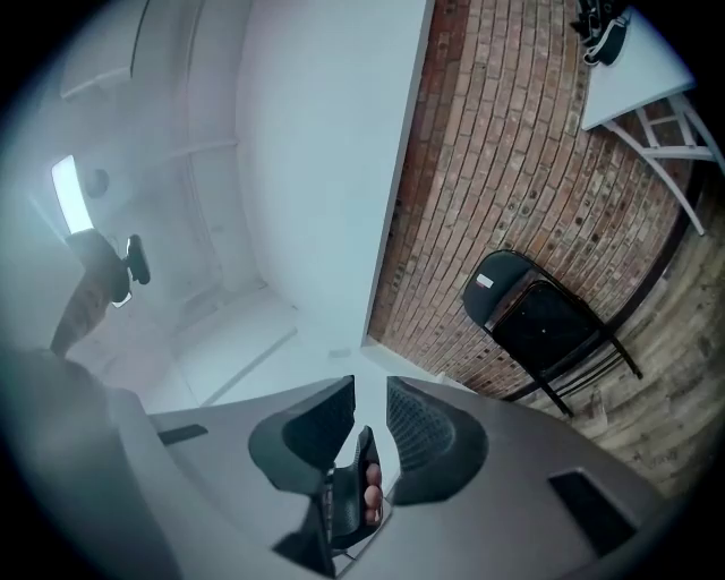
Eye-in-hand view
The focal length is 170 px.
**Question:** Give the depth of the surface at x=415, y=182 relative to the camera.
A: 70.4 centimetres B: 205.0 centimetres C: 120.1 centimetres
**Answer:** A: 70.4 centimetres

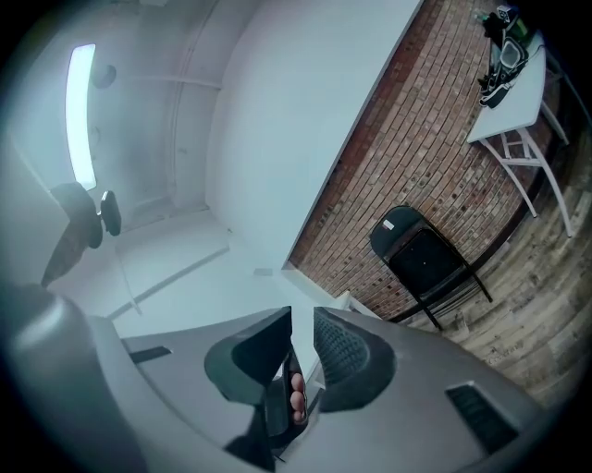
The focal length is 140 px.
**Question:** Give the depth of the surface at x=217, y=175 relative to the camera.
A: 147.9 centimetres B: 561.8 centimetres C: 288.3 centimetres
**Answer:** A: 147.9 centimetres

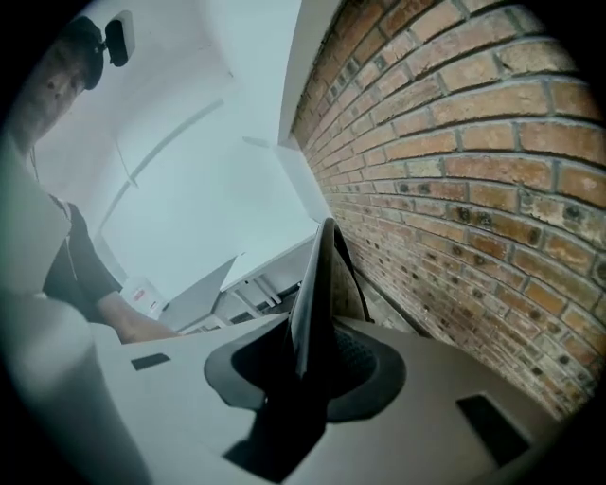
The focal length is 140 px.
**Question:** Give the depth of the surface at x=369, y=125 relative to the camera.
A: 66.1 centimetres B: 34.2 centimetres
**Answer:** B: 34.2 centimetres

